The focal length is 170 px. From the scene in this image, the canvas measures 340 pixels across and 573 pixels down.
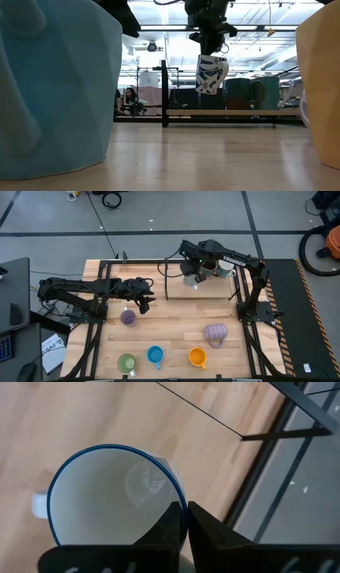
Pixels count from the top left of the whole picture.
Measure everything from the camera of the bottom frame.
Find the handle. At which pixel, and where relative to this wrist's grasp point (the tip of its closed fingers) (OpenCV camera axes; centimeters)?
(39, 503), offset (-9.5, -0.2, 0.2)

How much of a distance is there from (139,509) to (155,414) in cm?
14.6

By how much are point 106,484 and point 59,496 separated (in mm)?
42

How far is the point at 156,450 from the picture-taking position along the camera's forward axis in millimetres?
259

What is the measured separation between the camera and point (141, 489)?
0.576ft

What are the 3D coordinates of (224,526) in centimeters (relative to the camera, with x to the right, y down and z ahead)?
(2.3, 2.0, 7.1)

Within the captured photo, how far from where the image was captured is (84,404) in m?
0.264

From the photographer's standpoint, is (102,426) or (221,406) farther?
(221,406)

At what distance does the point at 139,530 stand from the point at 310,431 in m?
0.205

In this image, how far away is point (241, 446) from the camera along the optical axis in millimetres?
343

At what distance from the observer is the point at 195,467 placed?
0.279m

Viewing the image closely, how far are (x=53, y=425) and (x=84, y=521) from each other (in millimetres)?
208

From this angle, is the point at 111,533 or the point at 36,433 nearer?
the point at 111,533

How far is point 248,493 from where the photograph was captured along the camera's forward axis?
13.61 inches

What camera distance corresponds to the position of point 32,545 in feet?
0.934

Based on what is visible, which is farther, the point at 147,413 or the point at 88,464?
the point at 147,413

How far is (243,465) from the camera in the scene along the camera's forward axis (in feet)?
1.158

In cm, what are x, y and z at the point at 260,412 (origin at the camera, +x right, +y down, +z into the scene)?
(18.3, -13.1, 34.0)
